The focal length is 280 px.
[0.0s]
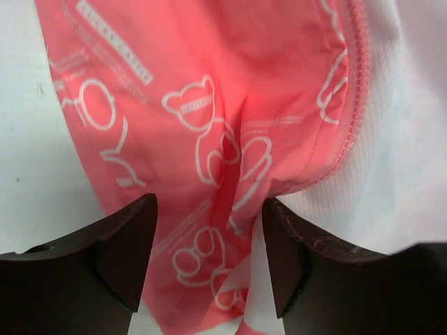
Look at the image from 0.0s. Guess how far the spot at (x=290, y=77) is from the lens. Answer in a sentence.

The camera is separated from the spot at (x=290, y=77) by 5.9 inches.

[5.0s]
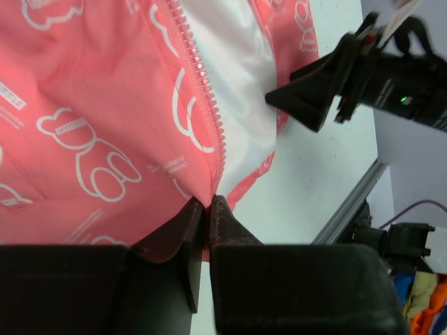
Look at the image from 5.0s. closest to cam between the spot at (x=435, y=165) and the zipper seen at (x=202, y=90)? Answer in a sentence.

Comparing the spot at (x=435, y=165) with the zipper seen at (x=202, y=90), the nearer to the camera is the zipper seen at (x=202, y=90).

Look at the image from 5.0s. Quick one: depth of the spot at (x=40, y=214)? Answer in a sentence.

The spot at (x=40, y=214) lies at roughly 7.3 inches from the camera.

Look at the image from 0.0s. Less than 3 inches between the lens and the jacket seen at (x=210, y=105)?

No.

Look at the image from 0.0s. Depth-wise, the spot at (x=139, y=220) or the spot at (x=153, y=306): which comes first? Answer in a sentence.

Out of the spot at (x=139, y=220) and the spot at (x=153, y=306), closest to the camera is the spot at (x=139, y=220).

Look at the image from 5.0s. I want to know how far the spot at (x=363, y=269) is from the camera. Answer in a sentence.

In camera coordinates, the spot at (x=363, y=269) has a depth of 1.3 inches.

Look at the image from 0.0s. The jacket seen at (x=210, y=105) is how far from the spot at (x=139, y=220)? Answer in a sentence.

The direct distance between the spot at (x=139, y=220) and the jacket seen at (x=210, y=105) works out to 2.9 inches.

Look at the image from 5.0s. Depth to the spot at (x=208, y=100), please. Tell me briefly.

The spot at (x=208, y=100) is at a depth of 5.8 inches.

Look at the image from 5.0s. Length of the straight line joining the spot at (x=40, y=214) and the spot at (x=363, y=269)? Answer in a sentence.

The straight-line distance between the spot at (x=40, y=214) and the spot at (x=363, y=269) is 8.1 inches.

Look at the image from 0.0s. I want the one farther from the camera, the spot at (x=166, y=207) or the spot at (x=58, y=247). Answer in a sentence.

Between the spot at (x=166, y=207) and the spot at (x=58, y=247), the more distant from the lens is the spot at (x=166, y=207).

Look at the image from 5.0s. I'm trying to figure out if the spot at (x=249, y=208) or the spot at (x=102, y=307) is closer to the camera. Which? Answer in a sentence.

Comparing the spot at (x=249, y=208) with the spot at (x=102, y=307), the nearer to the camera is the spot at (x=102, y=307).

